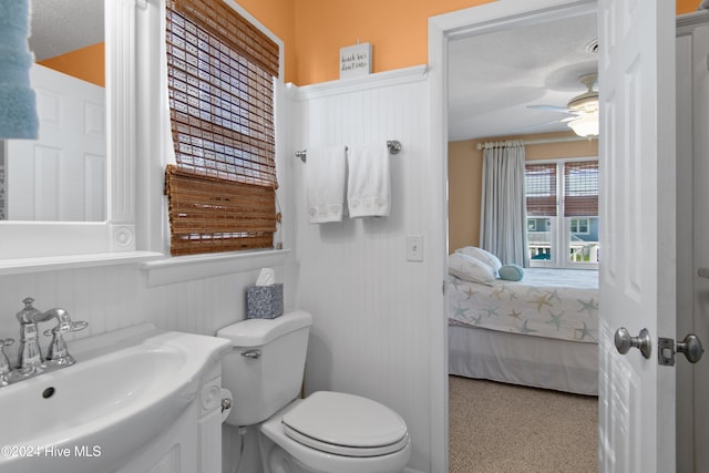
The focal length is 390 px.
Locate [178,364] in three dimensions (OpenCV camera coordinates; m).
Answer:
(-0.45, 0.33, 0.99)

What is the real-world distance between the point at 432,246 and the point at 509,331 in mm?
1539

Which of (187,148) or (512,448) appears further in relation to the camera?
(512,448)

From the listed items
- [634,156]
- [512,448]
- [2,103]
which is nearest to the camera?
[2,103]

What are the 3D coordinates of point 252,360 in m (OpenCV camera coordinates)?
(-0.37, 0.45, 1.39)

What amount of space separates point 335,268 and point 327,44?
113 cm

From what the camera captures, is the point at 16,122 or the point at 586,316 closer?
the point at 16,122

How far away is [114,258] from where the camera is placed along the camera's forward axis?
1.00 m

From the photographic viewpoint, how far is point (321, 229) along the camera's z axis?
193 centimetres

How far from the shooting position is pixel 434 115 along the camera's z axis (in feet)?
5.48

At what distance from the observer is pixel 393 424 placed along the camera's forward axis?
1.37 metres

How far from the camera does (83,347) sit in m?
1.01

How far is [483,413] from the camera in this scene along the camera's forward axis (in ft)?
8.02

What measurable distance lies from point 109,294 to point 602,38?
5.97 ft

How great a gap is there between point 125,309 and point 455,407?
83.8 inches

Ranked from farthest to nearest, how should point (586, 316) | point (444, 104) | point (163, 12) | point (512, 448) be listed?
point (586, 316) → point (512, 448) → point (444, 104) → point (163, 12)

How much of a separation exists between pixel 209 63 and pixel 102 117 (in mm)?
498

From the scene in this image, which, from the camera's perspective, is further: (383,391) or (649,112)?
(383,391)

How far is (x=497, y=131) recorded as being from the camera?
4914 mm

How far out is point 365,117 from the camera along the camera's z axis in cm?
182

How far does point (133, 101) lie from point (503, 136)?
495 centimetres

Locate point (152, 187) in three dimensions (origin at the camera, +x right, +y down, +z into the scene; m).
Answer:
(-0.65, -0.16, 1.25)

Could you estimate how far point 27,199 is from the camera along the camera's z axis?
0.95 metres
